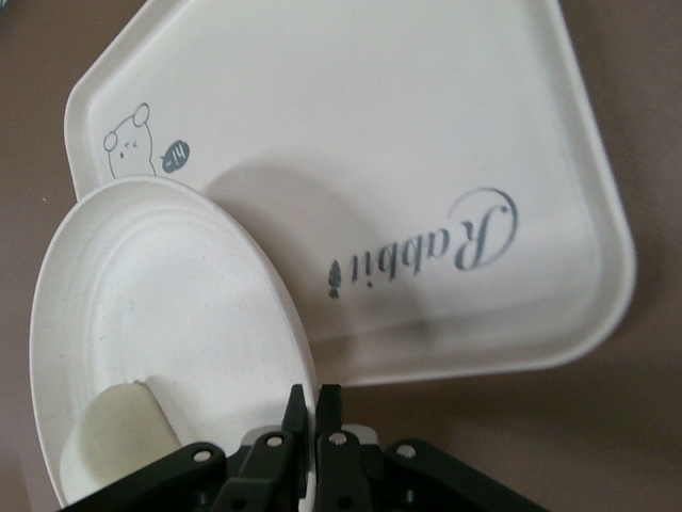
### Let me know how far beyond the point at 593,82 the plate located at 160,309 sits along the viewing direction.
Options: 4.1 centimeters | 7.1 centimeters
7.1 centimeters

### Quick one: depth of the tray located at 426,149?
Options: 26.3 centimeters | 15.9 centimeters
15.9 centimeters

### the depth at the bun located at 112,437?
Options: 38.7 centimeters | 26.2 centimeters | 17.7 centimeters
17.7 centimeters

